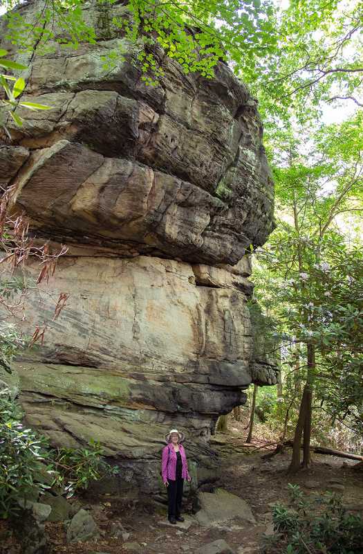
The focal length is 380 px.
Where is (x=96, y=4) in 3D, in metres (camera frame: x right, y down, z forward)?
(-2.33, -7.47, 10.54)

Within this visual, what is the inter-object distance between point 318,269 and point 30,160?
720 centimetres

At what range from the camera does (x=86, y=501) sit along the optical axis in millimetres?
7297

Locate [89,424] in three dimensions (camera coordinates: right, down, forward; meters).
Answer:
(-1.96, 3.14, 8.20)

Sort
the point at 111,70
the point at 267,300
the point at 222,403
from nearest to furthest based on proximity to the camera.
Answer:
the point at 111,70 < the point at 222,403 < the point at 267,300

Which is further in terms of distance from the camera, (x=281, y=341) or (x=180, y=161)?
(x=281, y=341)

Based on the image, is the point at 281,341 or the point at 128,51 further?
the point at 281,341

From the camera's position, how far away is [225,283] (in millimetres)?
12742

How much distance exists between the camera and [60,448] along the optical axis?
278 inches

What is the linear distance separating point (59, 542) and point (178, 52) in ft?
31.3

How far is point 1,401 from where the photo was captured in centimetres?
546

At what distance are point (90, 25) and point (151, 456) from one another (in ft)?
35.8

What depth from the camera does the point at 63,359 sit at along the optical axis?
31.8 ft

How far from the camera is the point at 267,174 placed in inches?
553

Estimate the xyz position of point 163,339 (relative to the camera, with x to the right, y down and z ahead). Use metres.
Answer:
(-0.50, 1.75, 10.73)

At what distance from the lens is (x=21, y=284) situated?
6.17m

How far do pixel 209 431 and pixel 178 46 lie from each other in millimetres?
9850

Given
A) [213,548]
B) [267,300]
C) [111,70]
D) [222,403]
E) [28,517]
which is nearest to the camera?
[28,517]

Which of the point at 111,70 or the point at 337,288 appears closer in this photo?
the point at 337,288

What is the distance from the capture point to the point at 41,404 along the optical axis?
817 cm

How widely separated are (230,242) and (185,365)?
4.33 m

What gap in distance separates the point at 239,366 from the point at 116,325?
405 cm

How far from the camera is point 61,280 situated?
1041 centimetres
